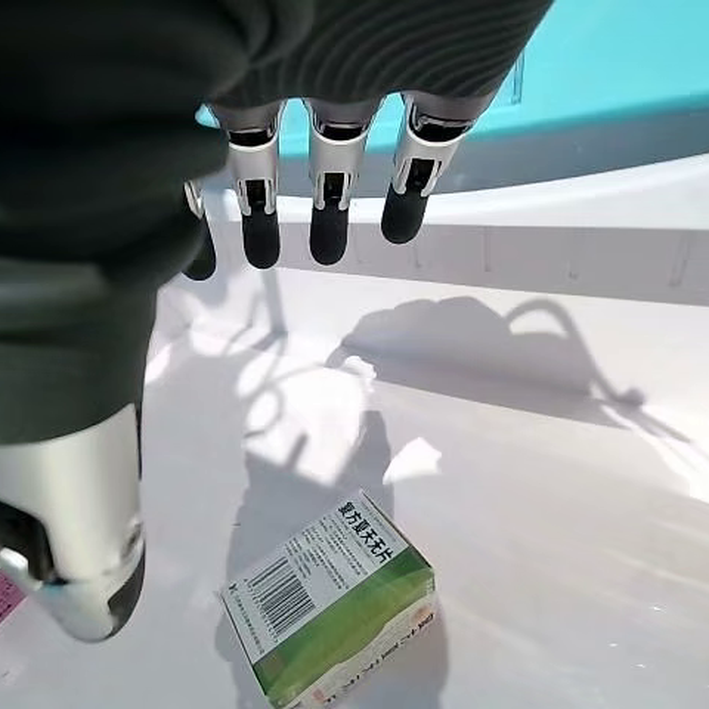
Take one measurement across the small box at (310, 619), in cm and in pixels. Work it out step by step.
Real size ≈ 6.5 cm
Edges: (250, 665), (411, 544)
Size in the image = √((411 − 250)² + (665 − 544)²) = 201 px
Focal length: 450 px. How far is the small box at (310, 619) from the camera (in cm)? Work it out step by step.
Distance from the camera = focal length × real size / size in the image = 450 × 6.5 / 201 = 14.6 cm
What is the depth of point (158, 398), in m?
0.327
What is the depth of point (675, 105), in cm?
12.4
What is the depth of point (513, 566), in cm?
19.7
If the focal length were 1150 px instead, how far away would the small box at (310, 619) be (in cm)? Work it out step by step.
Distance from the camera = focal length × real size / size in the image = 1150 × 6.5 / 201 = 37.2 cm
